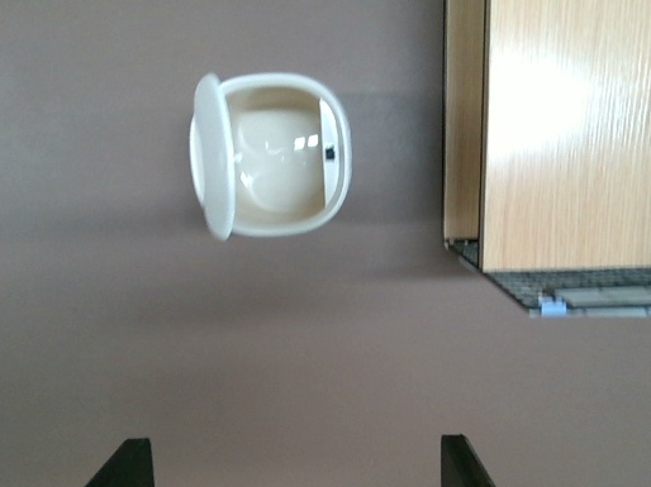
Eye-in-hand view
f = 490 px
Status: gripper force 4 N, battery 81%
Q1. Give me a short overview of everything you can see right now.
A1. A white container with an open lid sits on a plain brownish-grey floor, and it looks empty inside. To the right is a piece of furniture with a light wood-grain surface and a dark mesh-like part along its edge. Two dark gripper tips show at the bottom of the view.

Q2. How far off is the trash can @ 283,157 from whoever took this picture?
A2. 53.7 cm

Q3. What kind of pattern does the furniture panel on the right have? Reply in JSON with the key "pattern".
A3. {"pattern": "wood grain"}

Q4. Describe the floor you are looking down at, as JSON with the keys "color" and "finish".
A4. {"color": "brownish grey", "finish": "plain and smooth"}

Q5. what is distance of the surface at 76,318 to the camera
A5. 58.1 cm

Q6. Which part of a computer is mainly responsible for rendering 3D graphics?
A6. The GPU (graphics processor)

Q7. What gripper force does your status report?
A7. 4 N

